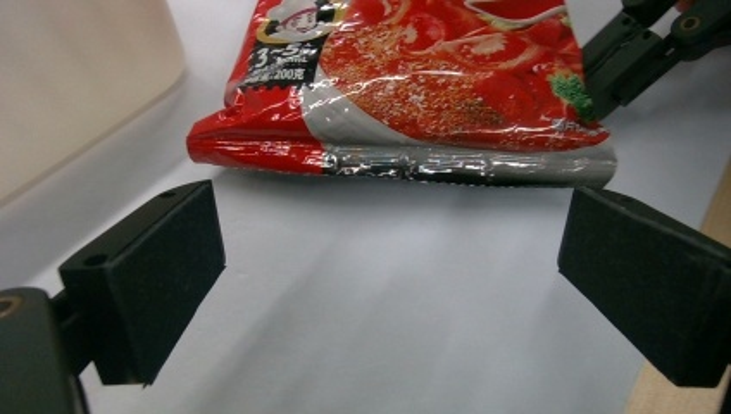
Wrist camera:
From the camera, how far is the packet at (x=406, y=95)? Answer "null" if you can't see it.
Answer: 12.8 cm.
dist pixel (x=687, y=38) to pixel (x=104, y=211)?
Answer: 22.8 cm.
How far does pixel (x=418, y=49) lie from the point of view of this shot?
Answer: 13.7 cm.
